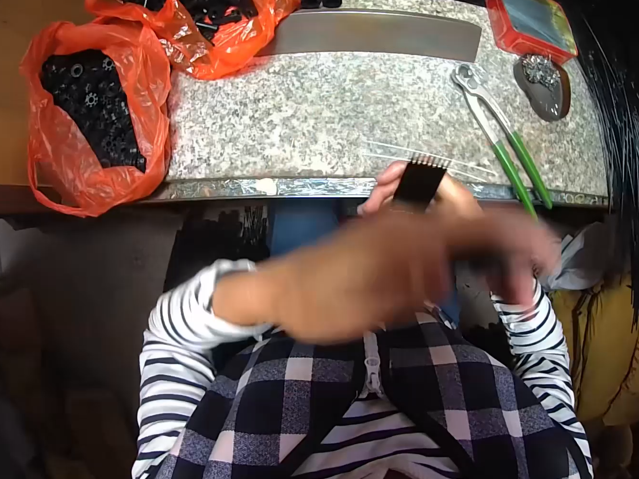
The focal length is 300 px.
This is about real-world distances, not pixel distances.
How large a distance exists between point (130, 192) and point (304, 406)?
0.279 m

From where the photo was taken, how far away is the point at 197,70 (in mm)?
284

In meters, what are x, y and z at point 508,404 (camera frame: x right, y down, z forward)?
(0.142, 0.130, 0.165)

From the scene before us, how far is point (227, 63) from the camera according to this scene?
0.273 m

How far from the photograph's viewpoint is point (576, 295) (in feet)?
2.644

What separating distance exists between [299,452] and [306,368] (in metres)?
0.068

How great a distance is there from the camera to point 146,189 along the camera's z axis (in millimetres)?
291

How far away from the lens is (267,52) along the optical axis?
11.19 inches

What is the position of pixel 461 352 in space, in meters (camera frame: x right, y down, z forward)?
(0.114, 0.094, 0.207)

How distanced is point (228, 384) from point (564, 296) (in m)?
1.205

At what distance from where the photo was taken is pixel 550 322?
0.851ft

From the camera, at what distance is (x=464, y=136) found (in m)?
0.287

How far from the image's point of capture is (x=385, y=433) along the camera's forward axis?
0.514 feet

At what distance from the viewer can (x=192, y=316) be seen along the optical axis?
0.685 feet

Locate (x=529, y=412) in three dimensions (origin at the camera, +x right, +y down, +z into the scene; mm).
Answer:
(154, 133, 149)
